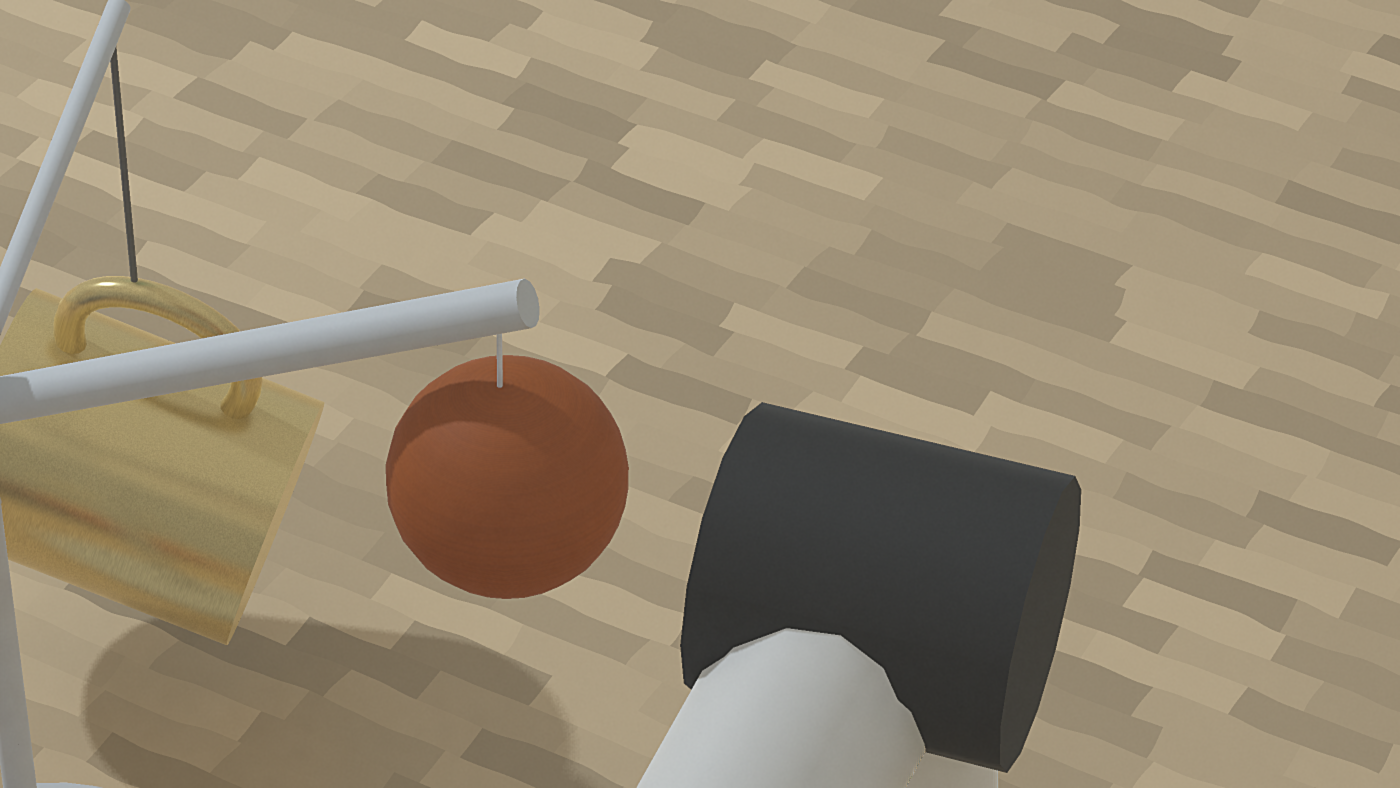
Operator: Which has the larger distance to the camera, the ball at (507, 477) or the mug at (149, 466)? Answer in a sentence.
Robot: The mug is the more distant one.
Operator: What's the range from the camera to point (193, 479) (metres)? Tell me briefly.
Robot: Roughly 1.25 metres from the viewpoint.
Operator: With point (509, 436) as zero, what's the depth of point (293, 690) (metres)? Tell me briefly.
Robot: by 0.29 metres
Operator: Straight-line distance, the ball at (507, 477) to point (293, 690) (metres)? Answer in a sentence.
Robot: They're about 0.31 metres apart.
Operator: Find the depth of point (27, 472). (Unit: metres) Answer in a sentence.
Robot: It's roughly 1.25 metres from the lens.
